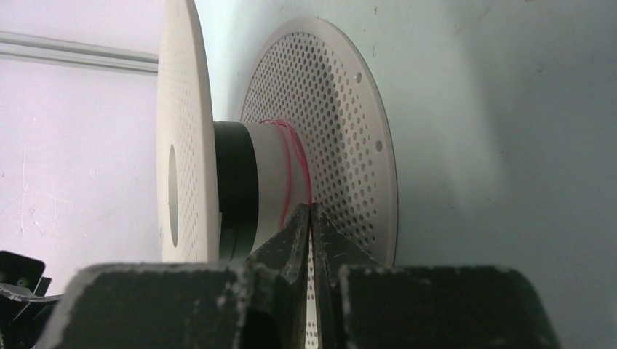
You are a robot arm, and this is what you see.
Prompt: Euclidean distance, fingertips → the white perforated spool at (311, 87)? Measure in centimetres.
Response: ~6.4 centimetres

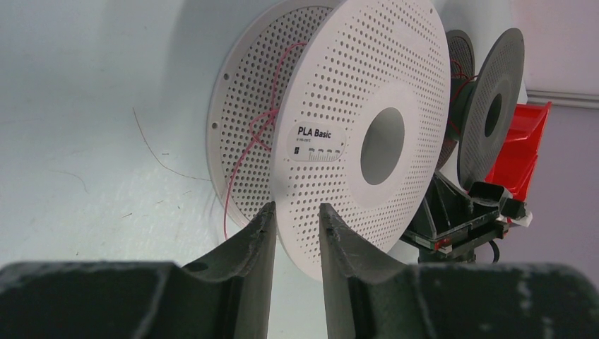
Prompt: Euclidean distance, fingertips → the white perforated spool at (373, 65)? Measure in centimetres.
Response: ~8.9 centimetres

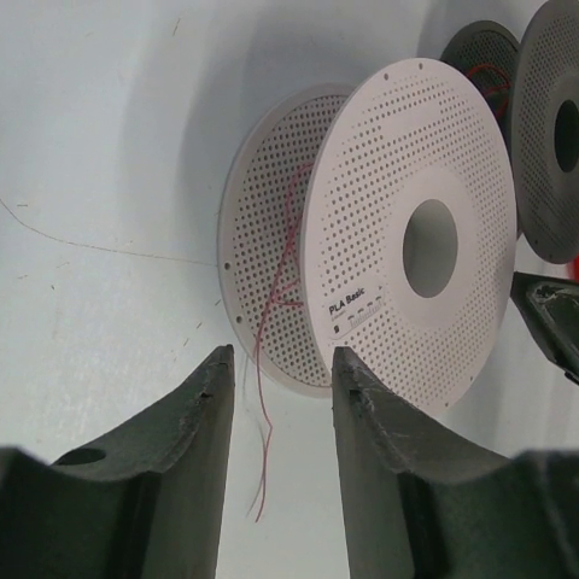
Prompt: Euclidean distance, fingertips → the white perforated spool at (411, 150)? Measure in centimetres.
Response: ~16.2 centimetres

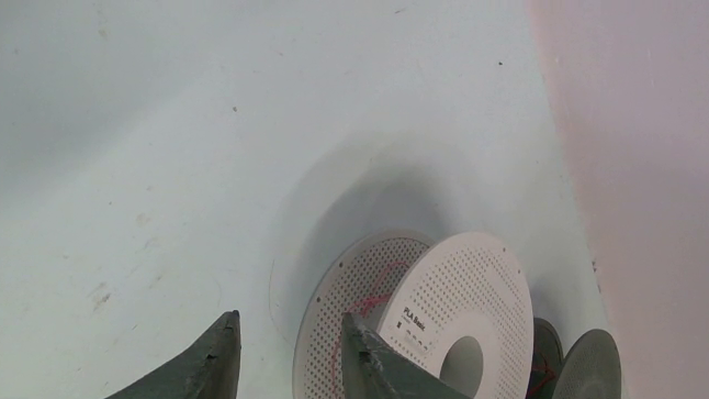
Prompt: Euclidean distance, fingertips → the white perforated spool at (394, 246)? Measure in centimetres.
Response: ~23.0 centimetres

